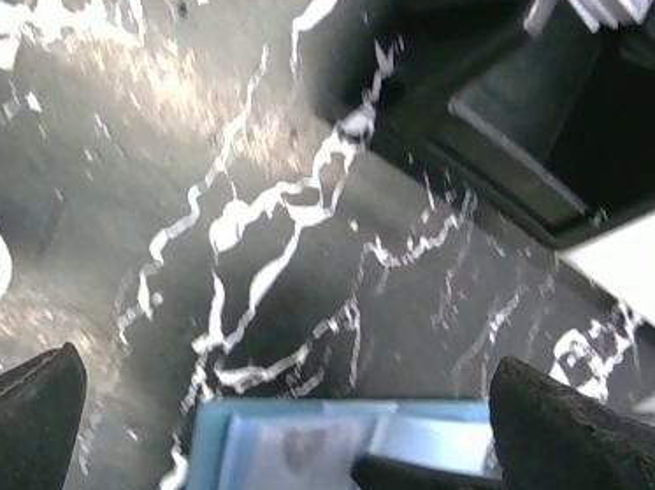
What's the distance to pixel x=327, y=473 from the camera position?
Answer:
approximately 31.5 cm
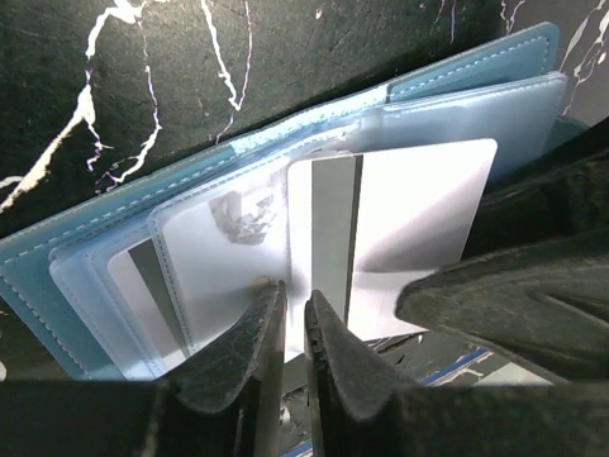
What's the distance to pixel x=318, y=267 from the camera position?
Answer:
approximately 14.8 cm
